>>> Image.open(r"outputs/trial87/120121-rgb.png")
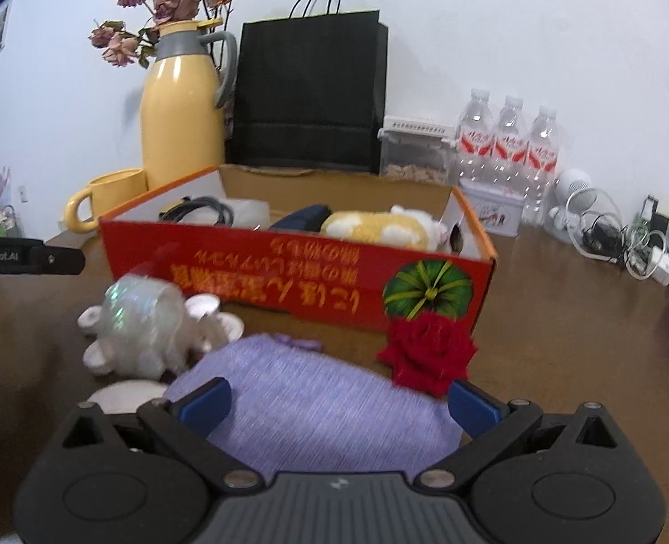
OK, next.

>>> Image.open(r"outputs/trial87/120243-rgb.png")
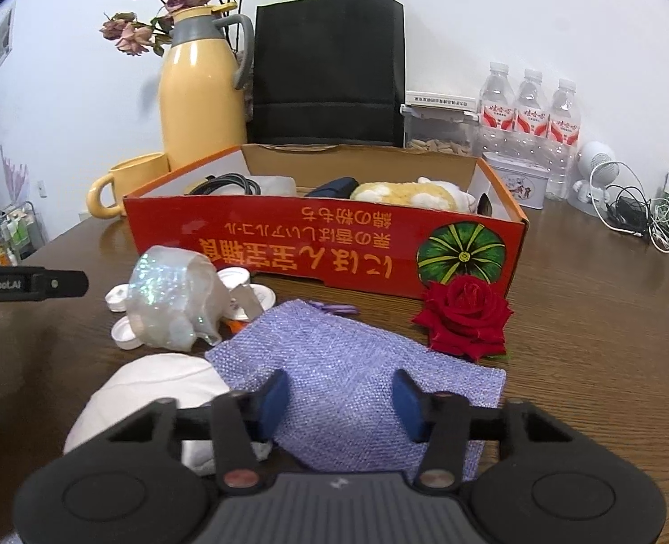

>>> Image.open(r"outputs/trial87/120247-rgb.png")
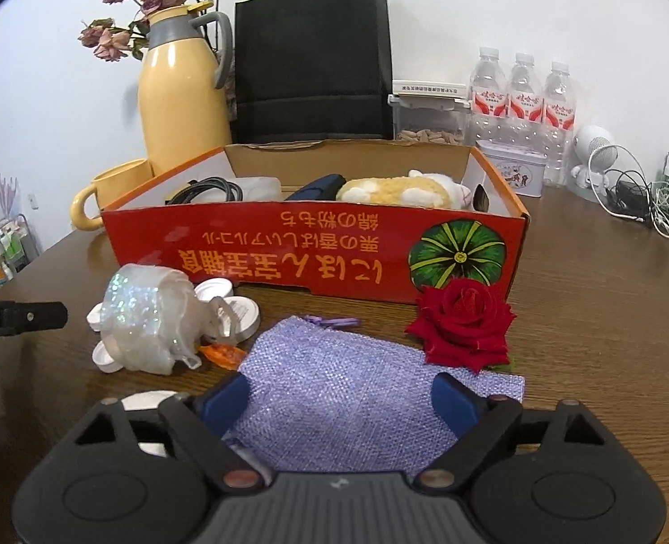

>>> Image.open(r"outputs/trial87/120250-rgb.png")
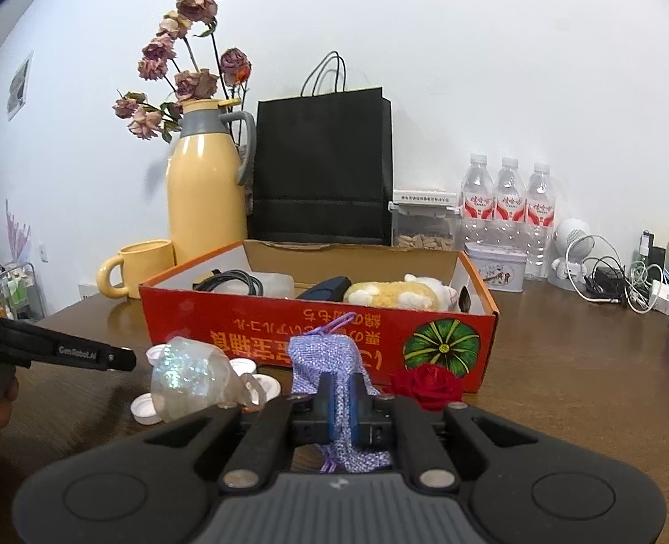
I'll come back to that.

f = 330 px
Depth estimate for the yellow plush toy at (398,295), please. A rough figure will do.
0.31 m

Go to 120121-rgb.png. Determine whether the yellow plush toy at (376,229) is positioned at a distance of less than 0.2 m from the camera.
no

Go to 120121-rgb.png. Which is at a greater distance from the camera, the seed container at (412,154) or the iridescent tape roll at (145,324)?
the seed container

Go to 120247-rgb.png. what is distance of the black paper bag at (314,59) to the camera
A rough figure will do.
0.44 m

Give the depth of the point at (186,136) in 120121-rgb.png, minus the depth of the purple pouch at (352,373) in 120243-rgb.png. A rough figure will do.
0.27 m

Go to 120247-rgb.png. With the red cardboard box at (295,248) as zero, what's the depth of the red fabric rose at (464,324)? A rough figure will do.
-0.05 m

